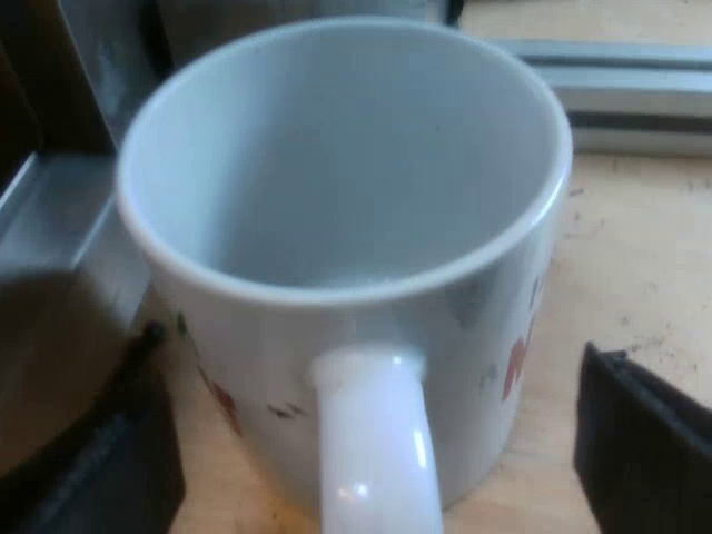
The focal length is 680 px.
Determine the additional camera distance of the spot at pixel column 590, row 278 over the spot at pixel column 85, row 454. Measure in cm. Round it.
14 cm
For this image, determine the depth of the spot at pixel column 384, row 350. Measure in cm. Round it.
10 cm
Out of the spot at pixel column 422, row 364 and the spot at pixel column 614, row 147, which is closer in?
the spot at pixel column 422, row 364
